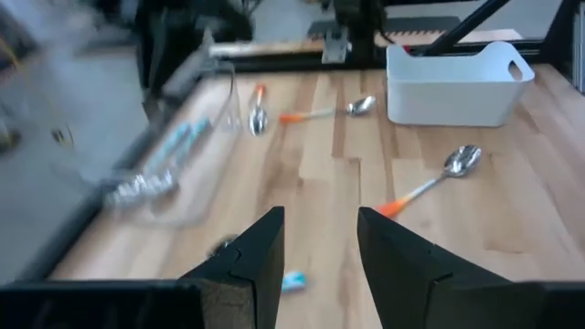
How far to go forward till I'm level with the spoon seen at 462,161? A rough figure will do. 274mm.
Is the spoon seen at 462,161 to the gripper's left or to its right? Right.
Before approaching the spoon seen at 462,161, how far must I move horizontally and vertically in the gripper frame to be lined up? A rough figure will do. Right by 210mm, then down by 70mm.
